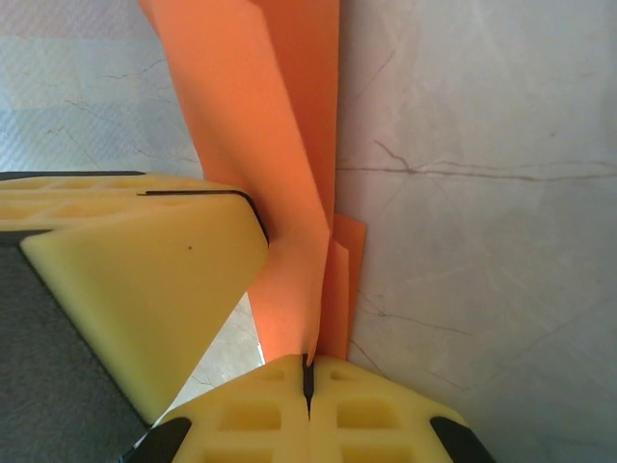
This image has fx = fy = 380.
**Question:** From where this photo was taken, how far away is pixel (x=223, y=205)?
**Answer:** 72 millimeters

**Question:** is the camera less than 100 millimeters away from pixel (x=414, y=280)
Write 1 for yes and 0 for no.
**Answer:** 1

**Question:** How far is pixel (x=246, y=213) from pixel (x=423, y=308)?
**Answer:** 38 millimeters

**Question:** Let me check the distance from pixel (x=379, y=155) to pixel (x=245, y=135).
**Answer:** 27 millimeters

